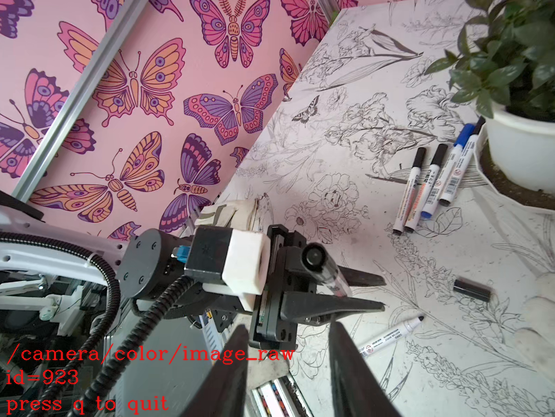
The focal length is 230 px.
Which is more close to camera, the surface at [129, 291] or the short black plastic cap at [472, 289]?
The surface at [129, 291]
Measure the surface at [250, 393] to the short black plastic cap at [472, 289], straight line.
About 37.6 centimetres
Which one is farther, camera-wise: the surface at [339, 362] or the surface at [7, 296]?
The surface at [7, 296]
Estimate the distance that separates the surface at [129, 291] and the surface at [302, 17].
About 79.7 centimetres
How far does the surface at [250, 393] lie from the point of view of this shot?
About 41.6 centimetres
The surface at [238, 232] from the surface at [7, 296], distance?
About 146.8 centimetres
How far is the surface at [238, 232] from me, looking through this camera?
About 14.7 centimetres
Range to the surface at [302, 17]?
About 68.8 centimetres
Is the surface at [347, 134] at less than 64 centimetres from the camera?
Yes
